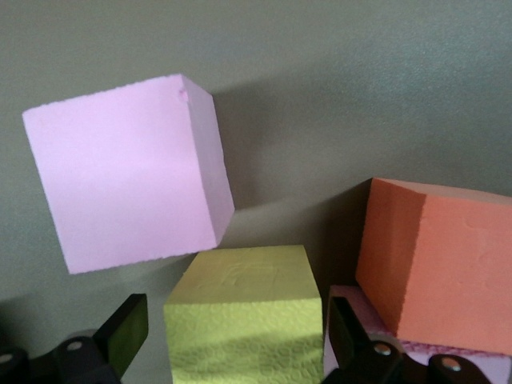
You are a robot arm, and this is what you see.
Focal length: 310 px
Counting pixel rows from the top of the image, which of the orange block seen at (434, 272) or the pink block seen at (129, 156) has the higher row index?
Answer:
the orange block
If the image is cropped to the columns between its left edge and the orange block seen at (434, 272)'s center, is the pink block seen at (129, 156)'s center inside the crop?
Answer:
yes
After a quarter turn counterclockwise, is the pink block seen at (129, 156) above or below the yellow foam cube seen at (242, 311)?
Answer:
below
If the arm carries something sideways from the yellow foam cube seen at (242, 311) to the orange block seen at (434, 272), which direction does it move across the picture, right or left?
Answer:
right
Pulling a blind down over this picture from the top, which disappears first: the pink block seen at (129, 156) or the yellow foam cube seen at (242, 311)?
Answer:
the pink block
